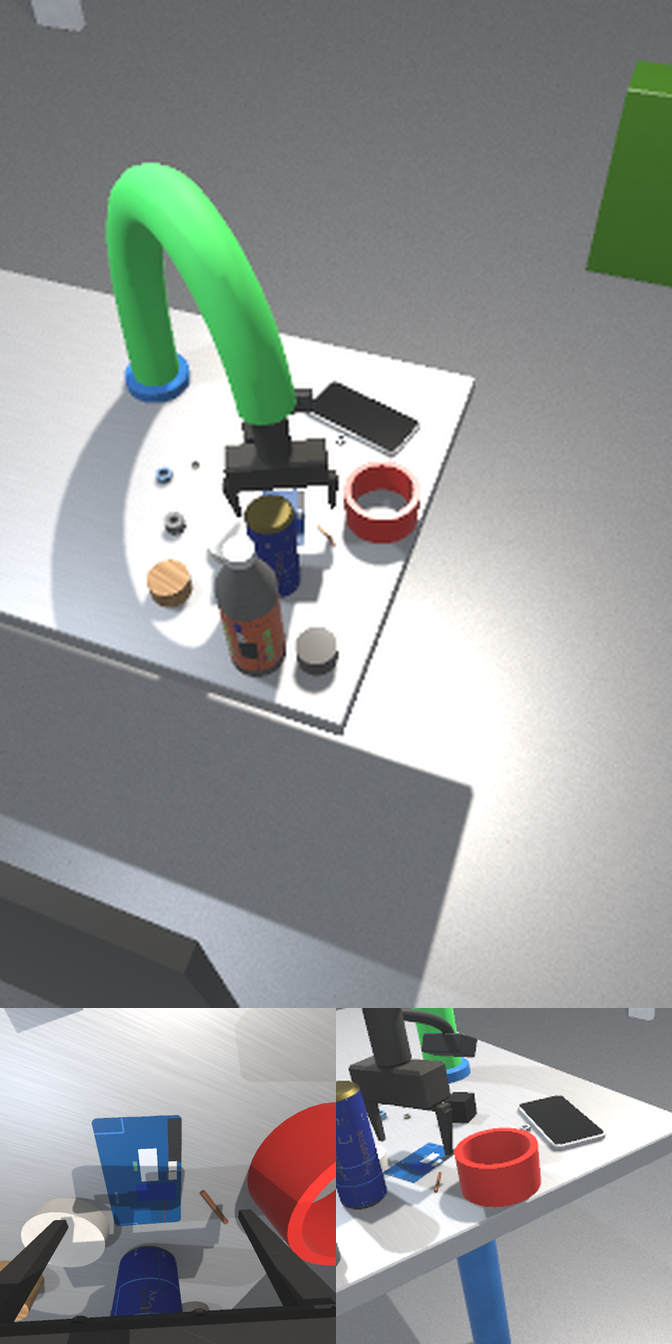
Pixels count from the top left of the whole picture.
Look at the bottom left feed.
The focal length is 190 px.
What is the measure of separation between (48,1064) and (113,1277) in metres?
0.182

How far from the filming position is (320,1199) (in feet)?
0.505

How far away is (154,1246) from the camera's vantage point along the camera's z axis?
0.540 feet

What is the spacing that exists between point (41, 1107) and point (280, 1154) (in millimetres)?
139

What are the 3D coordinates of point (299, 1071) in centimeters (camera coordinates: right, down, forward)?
(7.5, -5.9, 10.6)

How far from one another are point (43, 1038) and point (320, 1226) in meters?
0.207

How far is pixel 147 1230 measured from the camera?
157 mm

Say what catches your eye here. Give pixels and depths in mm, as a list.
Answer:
- card (141,1167): 127 mm
- cap (79,1234): 132 mm

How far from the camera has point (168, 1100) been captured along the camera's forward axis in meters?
0.108

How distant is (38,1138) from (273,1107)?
0.146 meters

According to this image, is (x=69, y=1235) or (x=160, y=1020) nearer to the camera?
(x=160, y=1020)

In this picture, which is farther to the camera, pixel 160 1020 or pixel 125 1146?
pixel 125 1146

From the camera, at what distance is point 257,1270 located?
0.198m

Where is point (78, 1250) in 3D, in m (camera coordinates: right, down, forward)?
(-0.068, 0.057, 0.140)

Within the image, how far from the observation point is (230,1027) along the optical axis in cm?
9.3

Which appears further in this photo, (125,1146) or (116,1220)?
(116,1220)

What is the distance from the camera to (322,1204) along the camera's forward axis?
0.494 ft

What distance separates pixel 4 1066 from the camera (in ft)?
0.309
